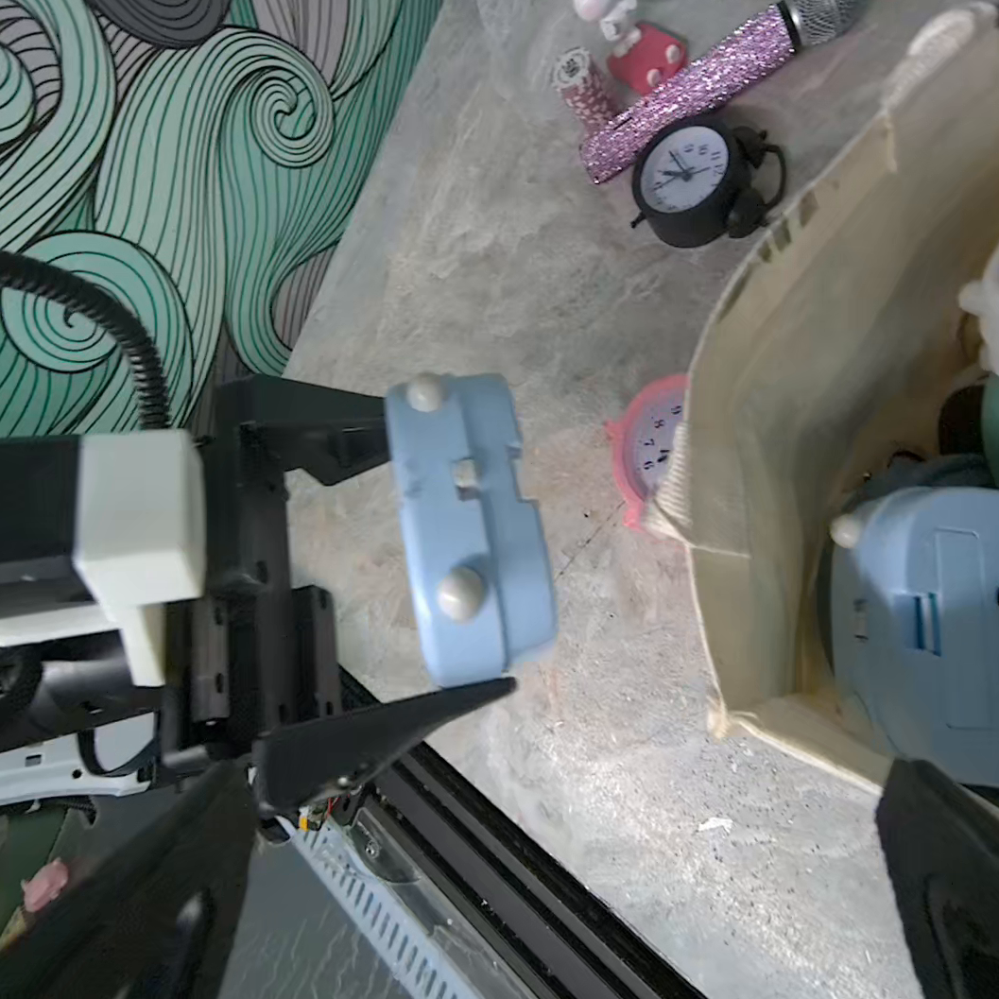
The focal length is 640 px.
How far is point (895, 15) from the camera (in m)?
0.49
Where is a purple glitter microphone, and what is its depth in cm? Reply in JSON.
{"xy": [712, 72], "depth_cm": 51.8}
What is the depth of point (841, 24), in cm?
49.4
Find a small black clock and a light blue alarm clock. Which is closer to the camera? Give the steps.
Small black clock: pixel (686, 180), depth ≈ 49.9 cm
Light blue alarm clock: pixel (475, 505), depth ≈ 18.7 cm
Depths: 18.7 < 49.9
Answer: light blue alarm clock
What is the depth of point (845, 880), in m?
0.36
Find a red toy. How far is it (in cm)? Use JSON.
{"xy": [648, 58], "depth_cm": 57.9}
